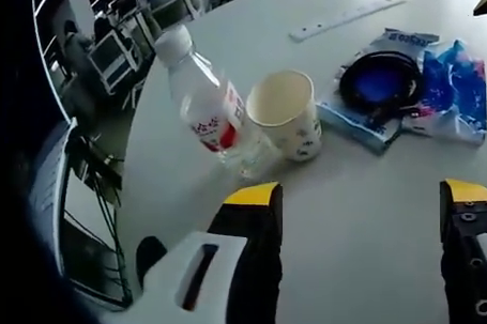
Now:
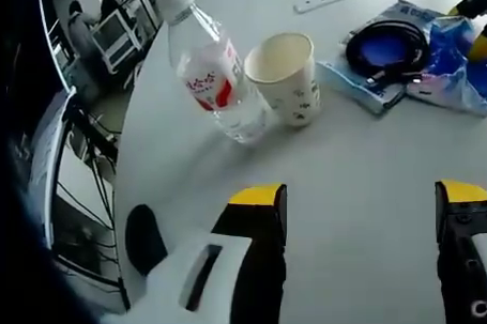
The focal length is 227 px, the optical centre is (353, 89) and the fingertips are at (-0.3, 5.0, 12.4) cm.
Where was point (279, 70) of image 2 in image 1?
[281, 112]
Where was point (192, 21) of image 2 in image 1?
[192, 67]
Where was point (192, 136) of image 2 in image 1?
[196, 169]
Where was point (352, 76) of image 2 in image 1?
[350, 114]
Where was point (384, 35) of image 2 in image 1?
[378, 68]
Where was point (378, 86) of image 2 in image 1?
[375, 123]
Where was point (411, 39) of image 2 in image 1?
[405, 69]
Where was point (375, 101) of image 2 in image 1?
[376, 139]
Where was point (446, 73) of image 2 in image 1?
[440, 105]
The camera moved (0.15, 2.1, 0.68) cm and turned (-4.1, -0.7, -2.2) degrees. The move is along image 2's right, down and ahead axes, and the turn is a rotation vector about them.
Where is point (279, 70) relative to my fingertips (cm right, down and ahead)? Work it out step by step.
Same point in image 1: (281, 112)
Lens distortion: too large to triangulate
Estimated depth ≈ 23.5 cm
Right of the camera ≈ -8.0 cm
Down from the camera ≈ -2.1 cm
Offset = (right, down, depth) - fingertips = (-8.0, -2.1, 23.5) - (-0.3, 5.0, 12.4) = (-7.7, -7.1, 11.1) cm
Between the fingers? no
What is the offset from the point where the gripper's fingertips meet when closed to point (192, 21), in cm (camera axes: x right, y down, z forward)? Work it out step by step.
Same point in image 1: (192, 67)
Lens distortion: too large to triangulate
Estimated depth ≈ 13.8 cm
Right of the camera ≈ -12.6 cm
Down from the camera ≈ -5.3 cm
Offset = (right, down, depth) - fingertips = (-12.6, -5.3, 13.8) - (-0.3, 5.0, 12.4) = (-12.3, -10.3, 1.4) cm
Between the fingers? no
